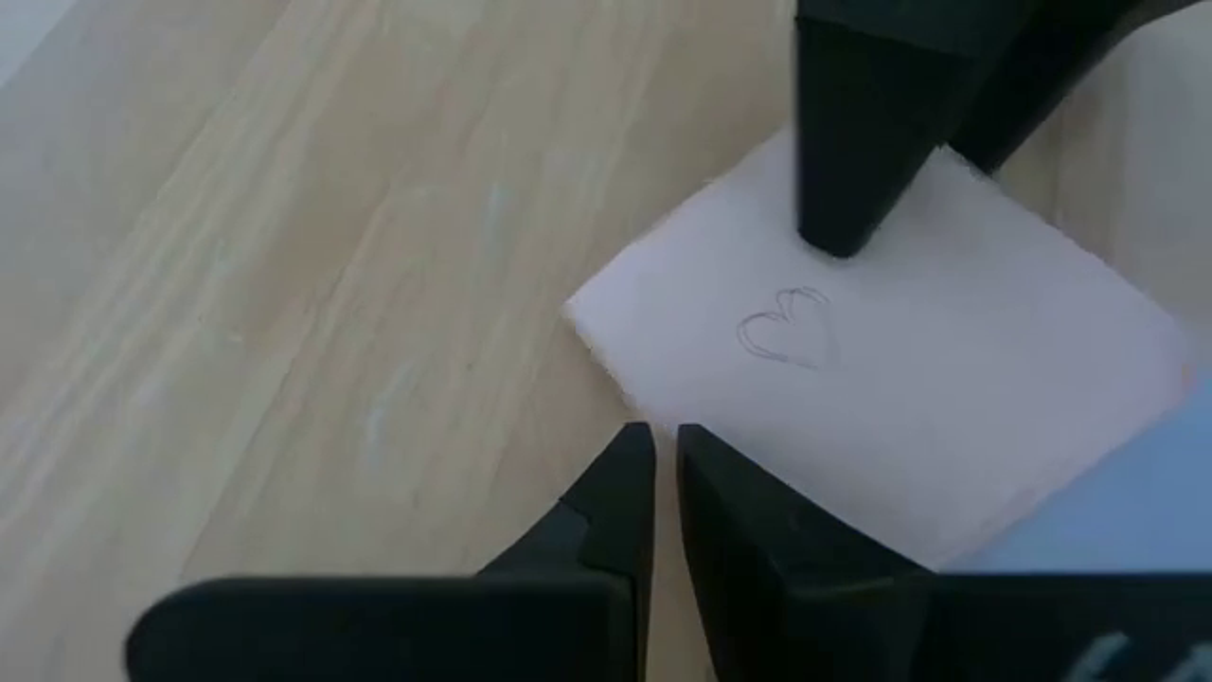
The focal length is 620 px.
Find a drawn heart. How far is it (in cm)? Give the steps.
Location: (788, 334)
Edge pixels: (737, 328), (832, 328)
Span in the image = 832 - 737 = 95 px
True span: about 1.8 cm
Distance = focal length * true span / span in the image = 620 * 1.8 / 95 = 11.7 cm
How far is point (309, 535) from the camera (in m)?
0.112
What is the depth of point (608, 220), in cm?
13.9
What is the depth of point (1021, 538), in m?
0.113
